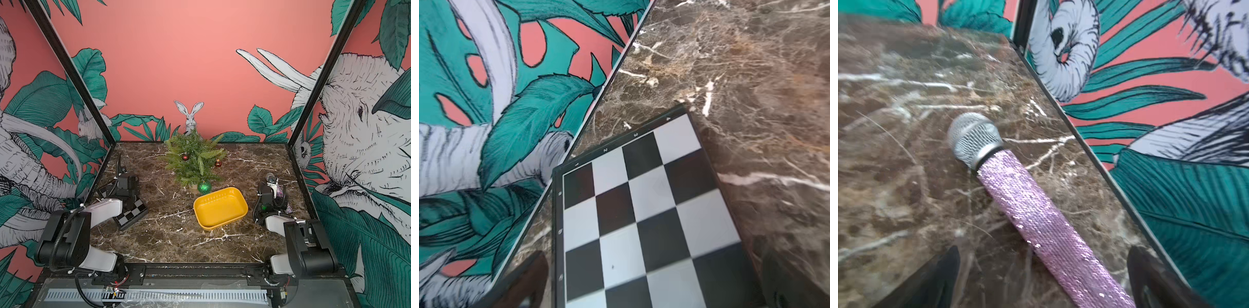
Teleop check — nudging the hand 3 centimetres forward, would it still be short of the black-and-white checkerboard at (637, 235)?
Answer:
Yes.
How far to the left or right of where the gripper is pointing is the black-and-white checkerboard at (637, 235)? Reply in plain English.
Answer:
Around 1.1 centimetres to the left.
